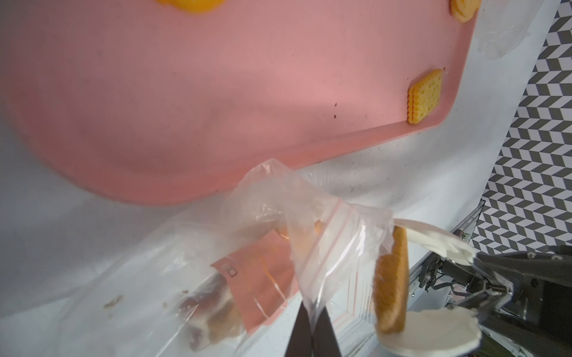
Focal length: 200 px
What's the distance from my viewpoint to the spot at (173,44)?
7.6 centimetres.
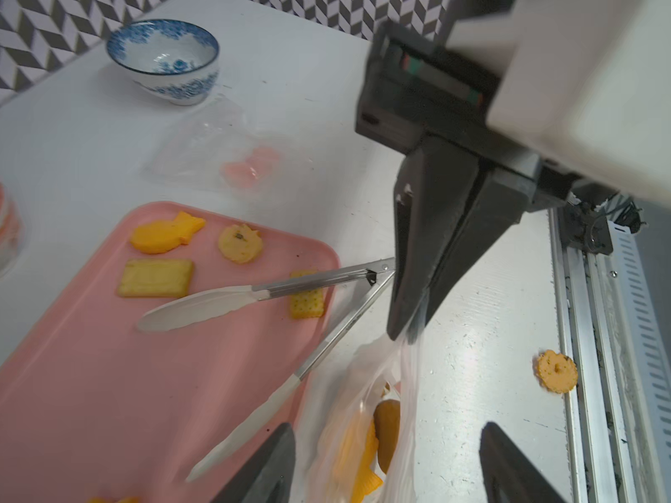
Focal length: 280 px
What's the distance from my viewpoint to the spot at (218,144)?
40.6 centimetres.
